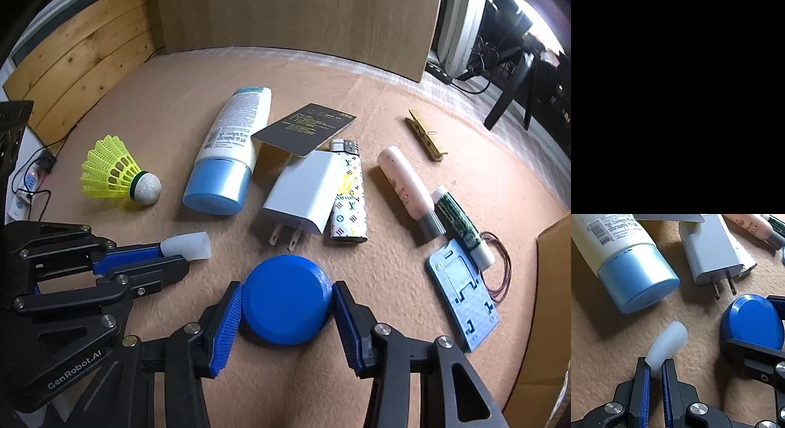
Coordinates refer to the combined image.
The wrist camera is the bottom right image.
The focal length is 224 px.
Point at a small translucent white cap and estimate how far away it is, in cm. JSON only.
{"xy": [668, 345], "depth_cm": 11.4}
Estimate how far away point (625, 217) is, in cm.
14.1
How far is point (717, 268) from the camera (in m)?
0.141
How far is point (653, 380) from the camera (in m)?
0.127
